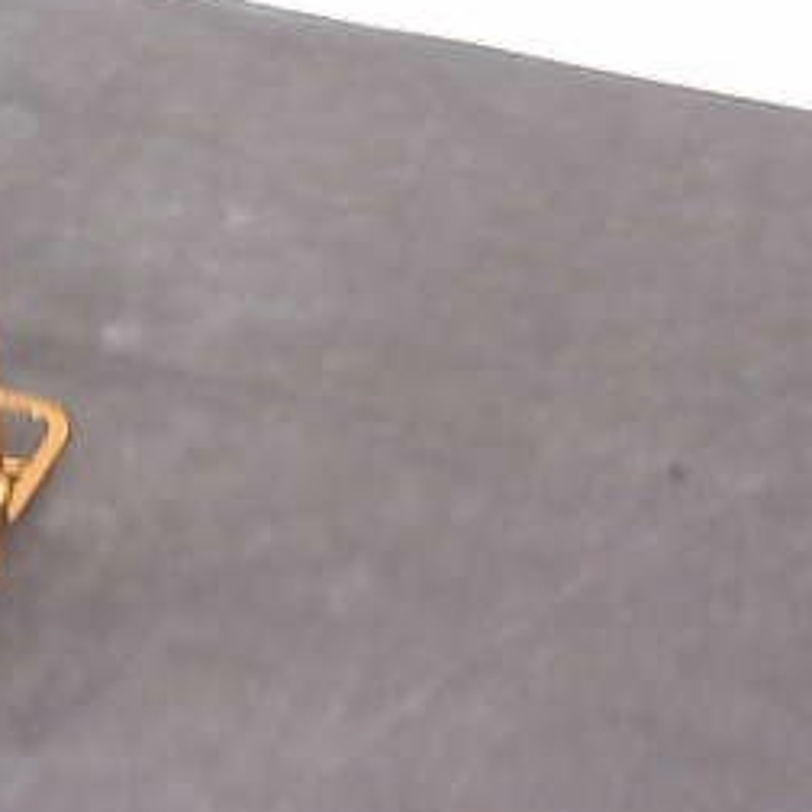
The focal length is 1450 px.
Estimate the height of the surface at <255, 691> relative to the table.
0.000 metres.
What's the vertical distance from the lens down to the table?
0.276 metres.
